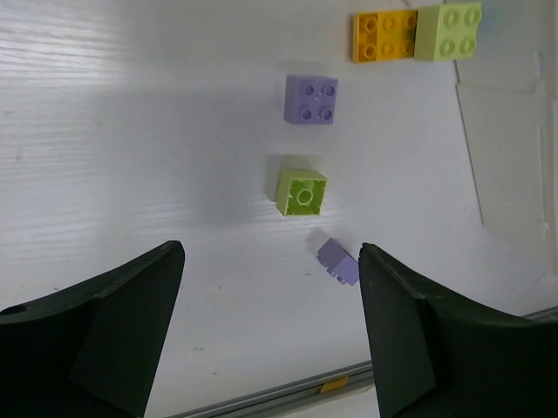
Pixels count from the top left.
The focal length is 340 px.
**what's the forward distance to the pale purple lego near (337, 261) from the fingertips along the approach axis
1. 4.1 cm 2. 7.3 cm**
2

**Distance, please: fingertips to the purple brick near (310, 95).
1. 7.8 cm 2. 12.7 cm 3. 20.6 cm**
2

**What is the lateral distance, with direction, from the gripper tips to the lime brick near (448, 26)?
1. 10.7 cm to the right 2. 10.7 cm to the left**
1

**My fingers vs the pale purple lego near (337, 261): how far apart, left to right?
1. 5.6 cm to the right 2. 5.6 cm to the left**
1

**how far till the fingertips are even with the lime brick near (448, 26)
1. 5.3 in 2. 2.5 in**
1

